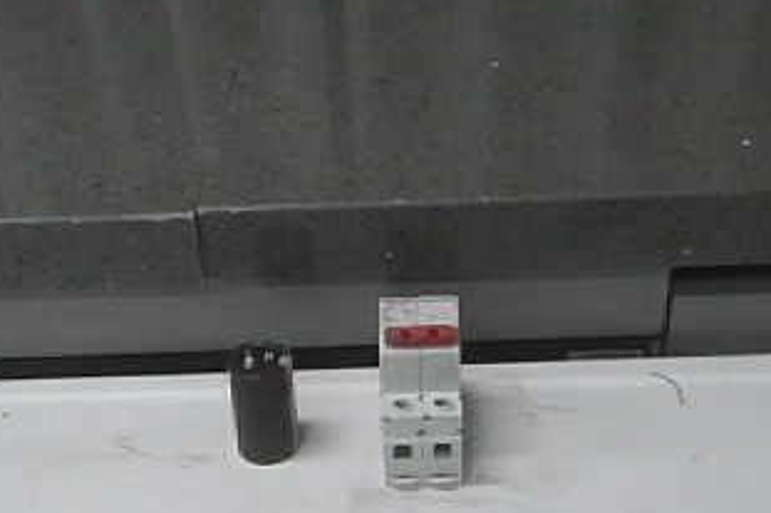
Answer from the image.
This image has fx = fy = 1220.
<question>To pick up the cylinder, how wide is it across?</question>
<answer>approximately 28mm</answer>
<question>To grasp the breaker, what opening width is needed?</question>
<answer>approximately 35mm</answer>
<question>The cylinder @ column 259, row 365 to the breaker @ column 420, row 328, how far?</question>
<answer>approximately 76mm</answer>
